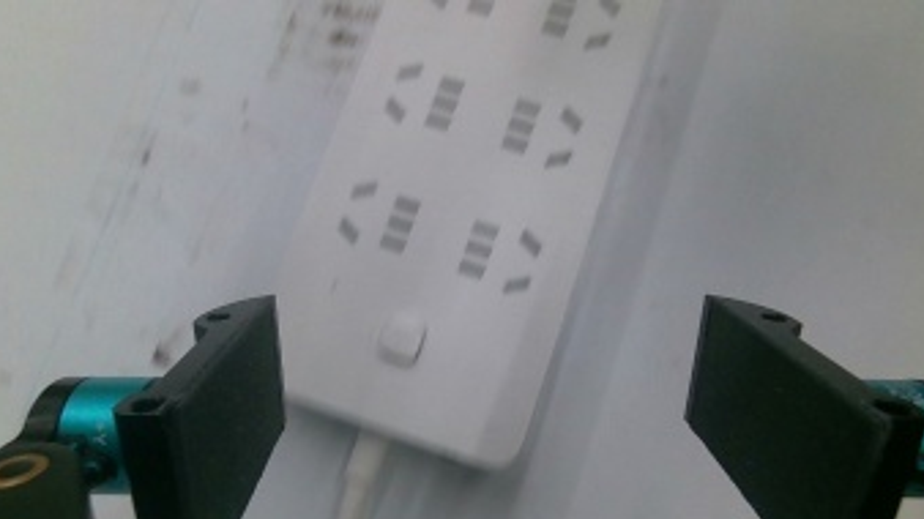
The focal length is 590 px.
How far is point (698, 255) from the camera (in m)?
0.203
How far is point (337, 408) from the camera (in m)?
0.171
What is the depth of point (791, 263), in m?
0.201
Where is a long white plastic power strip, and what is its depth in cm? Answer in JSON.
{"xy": [441, 239], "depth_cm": 17.8}
